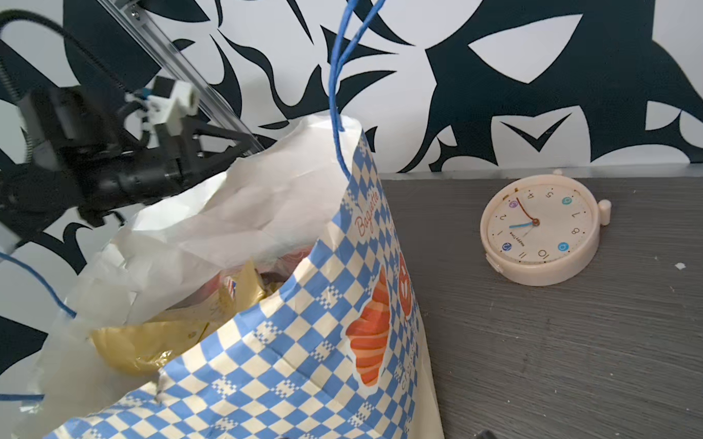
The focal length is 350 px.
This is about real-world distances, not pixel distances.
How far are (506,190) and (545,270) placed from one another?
11.6 centimetres

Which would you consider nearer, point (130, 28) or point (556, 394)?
point (556, 394)

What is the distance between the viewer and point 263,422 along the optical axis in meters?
0.201

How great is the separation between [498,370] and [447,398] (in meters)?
0.061

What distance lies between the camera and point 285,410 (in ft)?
0.655

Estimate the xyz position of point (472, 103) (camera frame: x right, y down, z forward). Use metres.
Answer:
(0.164, -0.145, 0.466)

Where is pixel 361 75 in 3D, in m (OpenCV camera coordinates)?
(0.018, -0.197, 0.530)

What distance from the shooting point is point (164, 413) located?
7.69 inches

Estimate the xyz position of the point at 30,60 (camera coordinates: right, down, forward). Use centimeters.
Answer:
(-47.0, -21.7, 58.2)

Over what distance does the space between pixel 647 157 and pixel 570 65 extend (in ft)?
0.485

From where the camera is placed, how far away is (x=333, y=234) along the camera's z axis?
0.186 metres

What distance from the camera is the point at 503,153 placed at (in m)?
0.496

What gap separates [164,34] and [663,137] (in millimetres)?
777

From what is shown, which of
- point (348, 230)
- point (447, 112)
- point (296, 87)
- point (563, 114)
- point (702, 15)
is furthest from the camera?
point (296, 87)

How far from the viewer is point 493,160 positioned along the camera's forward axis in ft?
1.686

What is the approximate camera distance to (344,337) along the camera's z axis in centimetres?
20.4

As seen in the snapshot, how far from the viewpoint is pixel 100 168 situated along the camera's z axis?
44.0 cm

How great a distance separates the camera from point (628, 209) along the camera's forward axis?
0.356 meters

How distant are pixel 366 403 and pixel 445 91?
0.394 metres

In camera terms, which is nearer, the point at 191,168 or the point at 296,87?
the point at 191,168

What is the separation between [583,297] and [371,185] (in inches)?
10.38

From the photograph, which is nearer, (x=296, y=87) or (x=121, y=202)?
(x=121, y=202)

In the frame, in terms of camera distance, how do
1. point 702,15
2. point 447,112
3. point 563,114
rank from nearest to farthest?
point 702,15 → point 563,114 → point 447,112
